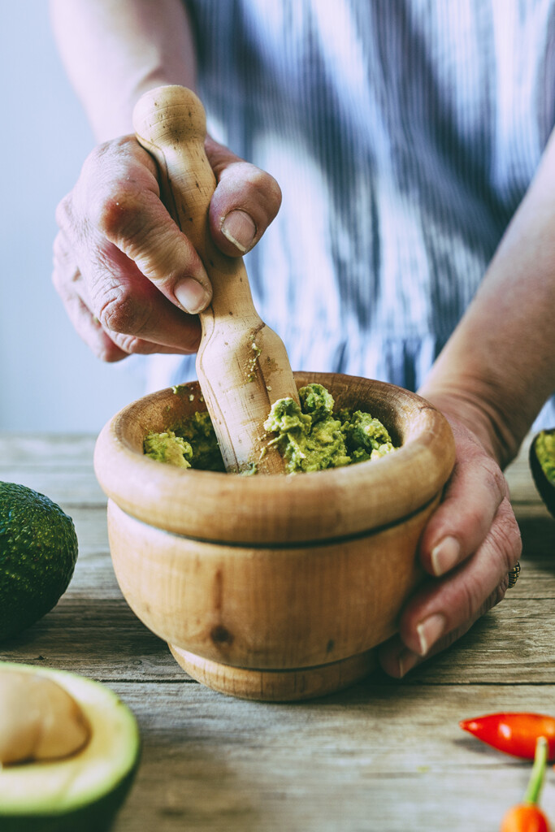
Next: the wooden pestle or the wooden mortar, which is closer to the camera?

The wooden mortar.

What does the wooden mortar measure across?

109 millimetres.

